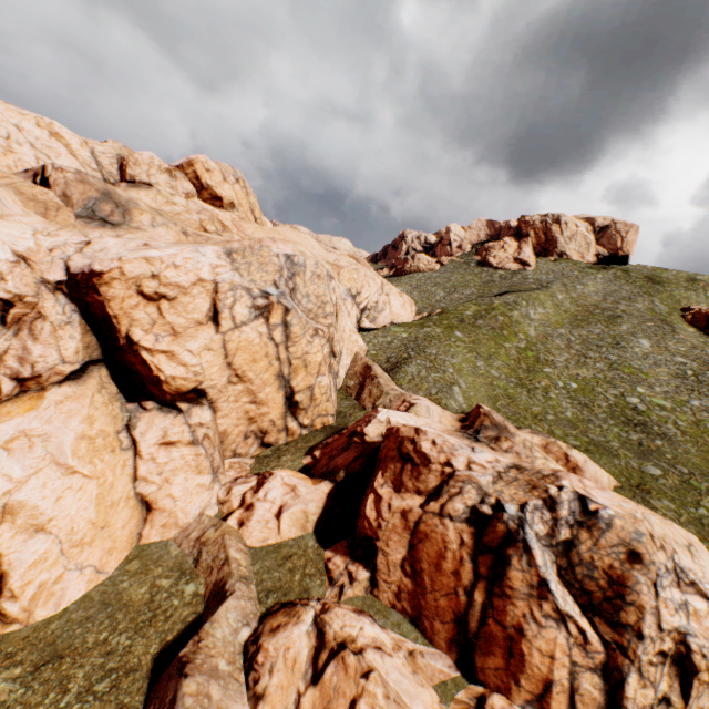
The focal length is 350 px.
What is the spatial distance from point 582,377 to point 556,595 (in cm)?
3650

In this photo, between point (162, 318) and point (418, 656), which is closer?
point (418, 656)

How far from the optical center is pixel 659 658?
41.4ft

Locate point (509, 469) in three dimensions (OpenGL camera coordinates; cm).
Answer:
(827, -614, -1897)

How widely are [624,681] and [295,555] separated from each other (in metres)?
14.1

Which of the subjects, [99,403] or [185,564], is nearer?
[185,564]

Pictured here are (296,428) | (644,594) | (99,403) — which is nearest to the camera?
(644,594)

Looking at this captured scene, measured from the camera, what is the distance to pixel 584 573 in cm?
1459

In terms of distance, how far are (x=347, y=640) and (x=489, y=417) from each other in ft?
66.7

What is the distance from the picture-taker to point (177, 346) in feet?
69.5

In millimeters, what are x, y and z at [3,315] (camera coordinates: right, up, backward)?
(-17834, 2000, -18031)

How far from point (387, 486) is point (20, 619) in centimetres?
1649

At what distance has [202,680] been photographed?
40.3ft

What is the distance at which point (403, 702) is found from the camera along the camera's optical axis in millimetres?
12094

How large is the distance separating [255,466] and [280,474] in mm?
3392

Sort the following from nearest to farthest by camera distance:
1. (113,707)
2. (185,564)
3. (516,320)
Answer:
(113,707), (185,564), (516,320)

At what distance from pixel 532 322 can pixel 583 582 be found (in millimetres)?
44411

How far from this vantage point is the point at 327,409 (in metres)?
30.8

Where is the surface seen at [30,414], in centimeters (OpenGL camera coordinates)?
(-1597, -298, -1747)

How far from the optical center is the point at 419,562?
16531mm

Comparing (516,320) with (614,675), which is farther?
(516,320)

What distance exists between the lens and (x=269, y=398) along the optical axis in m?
26.3

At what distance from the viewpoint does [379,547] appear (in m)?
17.5
